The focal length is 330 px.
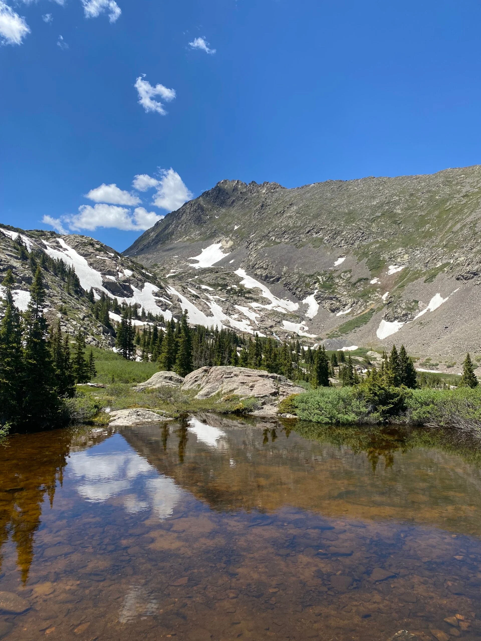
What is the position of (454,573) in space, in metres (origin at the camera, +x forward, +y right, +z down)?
(7.91, 5.14, 6.08)

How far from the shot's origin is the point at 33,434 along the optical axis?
23.9 m

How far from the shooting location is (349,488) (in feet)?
44.5

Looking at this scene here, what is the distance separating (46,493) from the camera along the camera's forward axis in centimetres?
1265

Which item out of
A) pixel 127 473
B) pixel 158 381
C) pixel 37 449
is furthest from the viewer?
pixel 158 381

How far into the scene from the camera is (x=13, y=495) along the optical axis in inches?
488

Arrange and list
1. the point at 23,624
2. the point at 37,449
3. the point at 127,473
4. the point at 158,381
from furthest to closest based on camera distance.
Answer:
the point at 158,381
the point at 37,449
the point at 127,473
the point at 23,624

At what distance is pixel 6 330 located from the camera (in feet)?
78.0

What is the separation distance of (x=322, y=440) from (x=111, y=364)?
172 ft

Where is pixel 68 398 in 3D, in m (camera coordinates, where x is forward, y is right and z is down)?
(29.69, -15.50, 7.06)

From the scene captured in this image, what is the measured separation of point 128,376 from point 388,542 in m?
56.0

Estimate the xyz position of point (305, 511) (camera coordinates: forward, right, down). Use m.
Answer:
(11.32, 2.24, 6.57)

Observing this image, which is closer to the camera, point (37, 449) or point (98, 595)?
point (98, 595)

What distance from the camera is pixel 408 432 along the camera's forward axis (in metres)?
26.9

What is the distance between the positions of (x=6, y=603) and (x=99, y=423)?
22.6 metres

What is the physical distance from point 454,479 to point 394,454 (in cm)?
489

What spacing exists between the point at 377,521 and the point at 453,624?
4340 mm

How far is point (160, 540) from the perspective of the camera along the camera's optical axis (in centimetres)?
927

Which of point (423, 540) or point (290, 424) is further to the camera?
point (290, 424)

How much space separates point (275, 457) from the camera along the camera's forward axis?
18.3 m

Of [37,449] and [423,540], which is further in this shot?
[37,449]

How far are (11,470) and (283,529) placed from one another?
13.0 m

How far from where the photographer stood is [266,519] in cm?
1070
